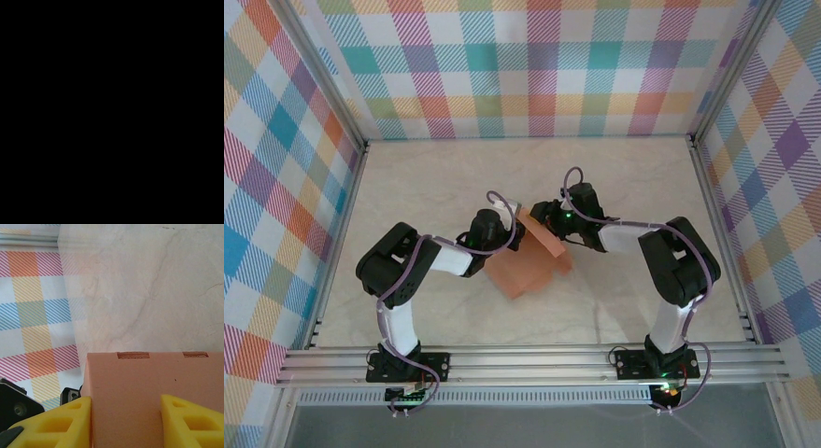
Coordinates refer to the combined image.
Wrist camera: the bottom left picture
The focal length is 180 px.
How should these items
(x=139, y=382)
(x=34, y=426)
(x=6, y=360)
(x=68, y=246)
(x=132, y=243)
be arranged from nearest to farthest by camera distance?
(x=34, y=426) < (x=139, y=382) < (x=132, y=243) < (x=68, y=246) < (x=6, y=360)

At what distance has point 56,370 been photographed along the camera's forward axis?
26.58 inches

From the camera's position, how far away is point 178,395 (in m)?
0.099

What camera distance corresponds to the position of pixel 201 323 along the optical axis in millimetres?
143

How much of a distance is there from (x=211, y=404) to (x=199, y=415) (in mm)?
38

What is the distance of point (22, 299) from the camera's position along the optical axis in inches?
25.45

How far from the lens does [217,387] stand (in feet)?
0.347

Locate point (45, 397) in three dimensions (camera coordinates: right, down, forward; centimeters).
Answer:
(-23.1, 21.5, 65.6)

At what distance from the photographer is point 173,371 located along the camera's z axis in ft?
0.359

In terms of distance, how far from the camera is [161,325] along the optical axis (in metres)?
0.193

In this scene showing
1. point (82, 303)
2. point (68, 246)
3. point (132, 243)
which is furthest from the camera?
point (68, 246)

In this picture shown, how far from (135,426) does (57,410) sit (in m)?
0.036

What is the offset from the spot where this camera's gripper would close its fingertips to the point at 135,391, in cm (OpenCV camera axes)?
(0.5, -0.6, 0.4)

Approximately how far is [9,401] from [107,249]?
244 mm

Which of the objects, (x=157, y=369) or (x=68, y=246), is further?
(x=68, y=246)

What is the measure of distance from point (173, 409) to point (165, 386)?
30mm

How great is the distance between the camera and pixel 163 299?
0.182 m

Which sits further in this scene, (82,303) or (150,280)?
(82,303)

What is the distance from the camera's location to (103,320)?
354 mm

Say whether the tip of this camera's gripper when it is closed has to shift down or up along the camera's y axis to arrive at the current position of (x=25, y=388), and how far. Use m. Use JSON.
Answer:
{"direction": "down", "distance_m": 0.142}

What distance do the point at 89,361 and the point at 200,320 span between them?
0.096m

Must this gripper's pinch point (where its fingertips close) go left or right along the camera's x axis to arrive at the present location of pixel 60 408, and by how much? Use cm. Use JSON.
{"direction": "left", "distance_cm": 3.0}

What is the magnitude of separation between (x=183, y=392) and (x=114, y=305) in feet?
0.696

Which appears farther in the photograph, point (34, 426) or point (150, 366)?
point (150, 366)

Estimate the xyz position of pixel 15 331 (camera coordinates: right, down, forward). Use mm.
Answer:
(-323, -15, 633)

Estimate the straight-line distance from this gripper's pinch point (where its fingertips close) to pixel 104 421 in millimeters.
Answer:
14

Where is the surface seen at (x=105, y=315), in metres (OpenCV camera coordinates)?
(-0.012, -0.038, 0.338)
